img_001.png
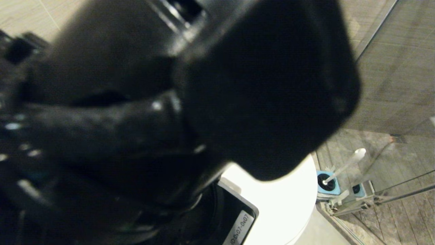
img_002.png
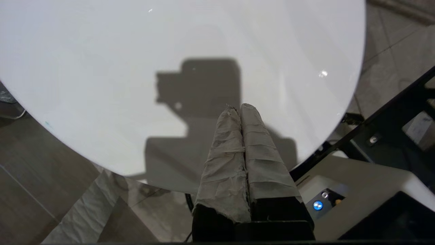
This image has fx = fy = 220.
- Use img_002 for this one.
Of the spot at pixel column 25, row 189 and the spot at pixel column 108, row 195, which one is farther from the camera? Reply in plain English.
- It's the spot at pixel column 108, row 195.
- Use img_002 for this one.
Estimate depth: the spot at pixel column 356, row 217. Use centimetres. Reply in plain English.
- Maybe 21.1cm.
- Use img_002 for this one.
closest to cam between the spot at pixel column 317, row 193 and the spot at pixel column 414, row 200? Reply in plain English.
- The spot at pixel column 414, row 200, it seems.
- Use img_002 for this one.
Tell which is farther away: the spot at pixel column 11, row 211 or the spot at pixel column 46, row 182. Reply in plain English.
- That's the spot at pixel column 46, row 182.
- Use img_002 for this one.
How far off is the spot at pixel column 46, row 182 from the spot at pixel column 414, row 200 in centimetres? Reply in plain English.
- About 75.8cm, straight-line.
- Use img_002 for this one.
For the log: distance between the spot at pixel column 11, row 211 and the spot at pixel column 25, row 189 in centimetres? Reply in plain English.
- 6.6cm or so.
